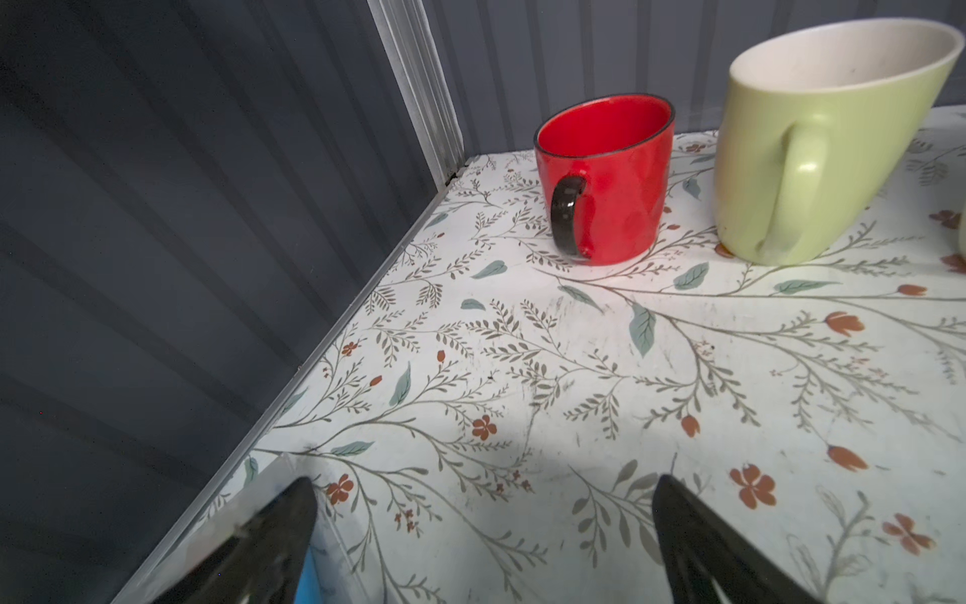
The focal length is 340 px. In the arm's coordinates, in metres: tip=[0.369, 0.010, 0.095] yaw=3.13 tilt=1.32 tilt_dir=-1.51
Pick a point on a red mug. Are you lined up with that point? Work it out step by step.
Red mug: pixel (607, 177)
Where the gripper would land, going straight down: (531, 572)
Offset right in the image ≈ 0.078 m
Offset up in the image ≈ 0.161 m
Image right, in the arm's axes = (cos(yaw), sin(yaw)) = (cos(3.13), sin(3.13)) = (-1.000, 0.012)
Image up, in the arm's axes = (-sin(yaw), cos(yaw)) = (-0.012, -1.000)
Move = offset right · image right + offset up · image up = 0.078 · (-1.000, 0.012) + 0.161 · (-0.012, -1.000) = (-0.080, -0.160) m
Goal = tip + move = (0.369, 0.010) + (-0.080, -0.160) = (0.289, -0.150) m
Length of the move = √((-0.080)² + (-0.160)²) = 0.179 m
Lined up (within 0.02 m)? 0.179 ≥ 0.02, so no
